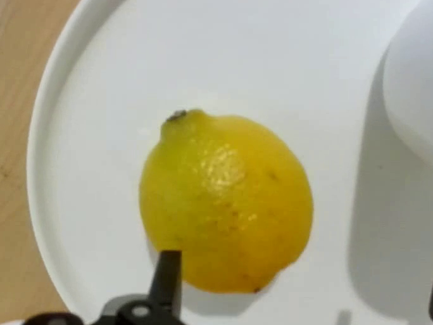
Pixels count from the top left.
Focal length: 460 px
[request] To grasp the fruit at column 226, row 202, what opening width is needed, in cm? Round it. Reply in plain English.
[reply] To grasp the fruit at column 226, row 202, the gripper must open about 7 cm.
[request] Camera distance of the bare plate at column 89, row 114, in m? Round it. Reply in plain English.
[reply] The bare plate at column 89, row 114 sits 0.22 m from the camera.
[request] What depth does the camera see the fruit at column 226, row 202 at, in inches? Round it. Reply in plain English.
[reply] In camera coordinates, the fruit at column 226, row 202 has a depth of 7 in.
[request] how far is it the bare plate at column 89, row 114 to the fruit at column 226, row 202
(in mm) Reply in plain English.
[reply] In the real scene, the bare plate at column 89, row 114 and the fruit at column 226, row 202 are separated by 91 mm, point to point.
